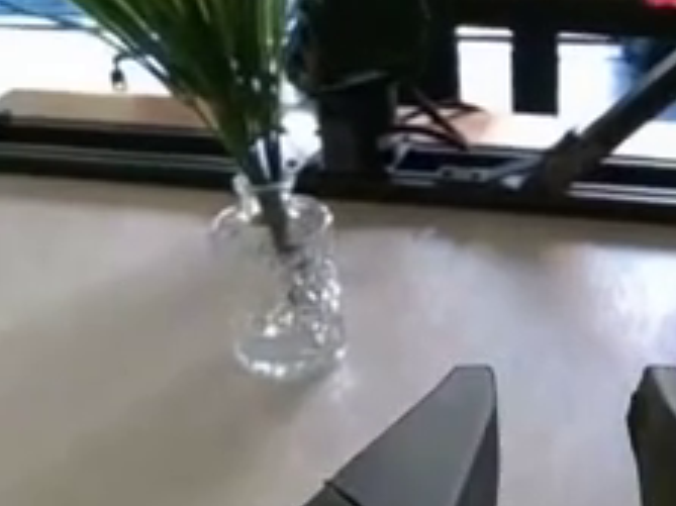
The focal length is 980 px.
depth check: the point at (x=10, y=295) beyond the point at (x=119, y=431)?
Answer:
yes
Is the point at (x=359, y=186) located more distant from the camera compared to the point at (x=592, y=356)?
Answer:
yes
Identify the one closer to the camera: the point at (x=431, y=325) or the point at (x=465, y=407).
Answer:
point at (x=465, y=407)
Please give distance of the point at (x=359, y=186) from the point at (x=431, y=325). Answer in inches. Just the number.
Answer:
6.6
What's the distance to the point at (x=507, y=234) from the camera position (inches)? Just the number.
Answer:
26.0
